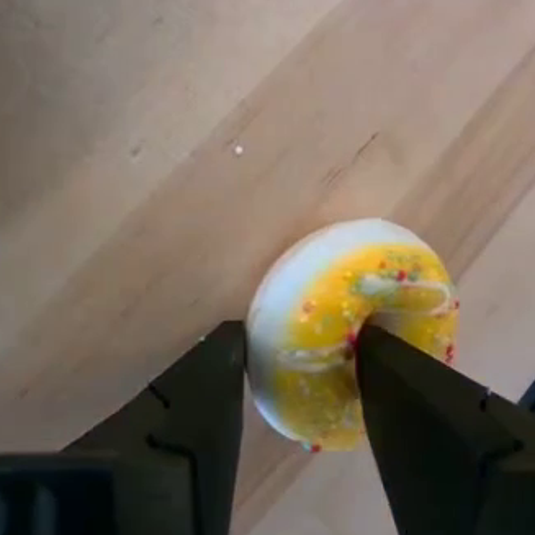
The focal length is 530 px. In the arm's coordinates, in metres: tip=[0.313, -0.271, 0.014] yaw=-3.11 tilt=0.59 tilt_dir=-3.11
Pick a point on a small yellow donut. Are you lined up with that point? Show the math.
Small yellow donut: at (359, 331)
Spot straight below the gripper: (304, 344)
Offset right in the image ≈ 0.004 m
Offset up in the image ≈ 0.007 m
Image right, in the arm's axes = (cos(yaw), sin(yaw)) = (cos(-3.11), sin(-3.11)) = (-1.000, -0.032)
Image up, in the arm's axes = (-sin(yaw), cos(yaw)) = (0.032, -1.000)
Move = offset right · image right + offset up · image up = 0.004 · (-1.000, -0.032) + 0.007 · (0.032, -1.000) = (-0.004, -0.007) m
Target = tip + move = (0.313, -0.271) + (-0.004, -0.007) = (0.309, -0.278) m
Distance to move = √((-0.004)² + (-0.007)²) = 0.008 m
Lined up (within 0.02 m)? 0.008 < 0.02, so yes
